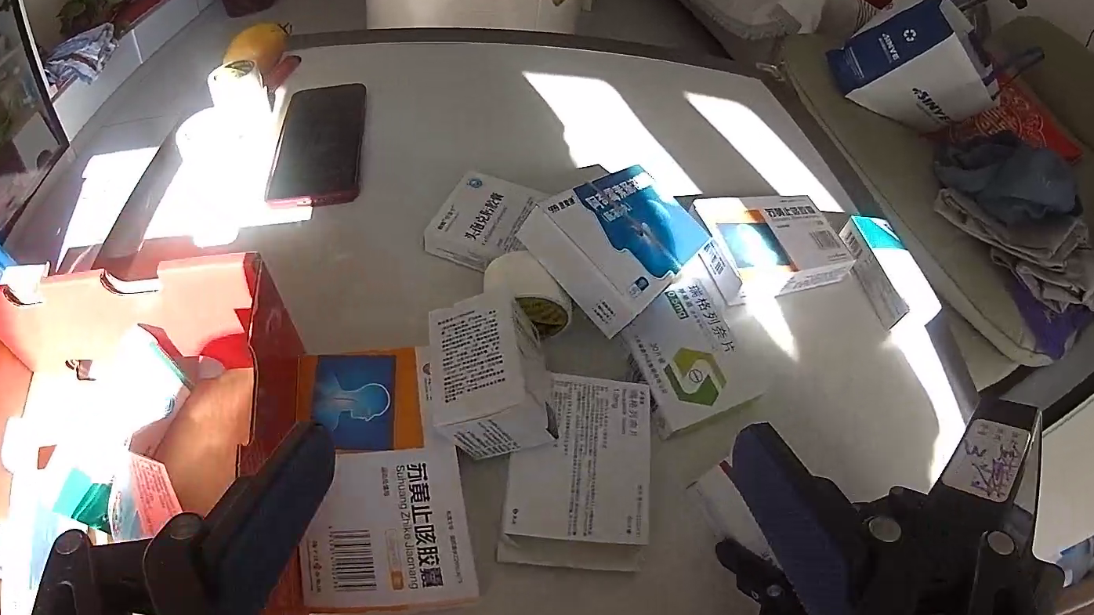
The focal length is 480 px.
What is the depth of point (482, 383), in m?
0.204
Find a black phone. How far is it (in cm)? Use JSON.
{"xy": [321, 131], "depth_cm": 37.2}
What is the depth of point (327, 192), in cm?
32.9
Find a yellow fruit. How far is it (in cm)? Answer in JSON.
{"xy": [265, 42], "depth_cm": 40.1}
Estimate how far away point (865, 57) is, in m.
0.759
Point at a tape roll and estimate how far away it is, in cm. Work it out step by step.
Position in the image: (517, 272)
Endpoints: (493, 260), (569, 323)
Apparent span = sqrt((569 - 493)**2 + (323 - 260)**2) = 99 px
Physical span ~ 5.3 cm
Distance from the camera = focal length * physical span / apparent span = 480 * 5.3 / 99 = 25.7 cm
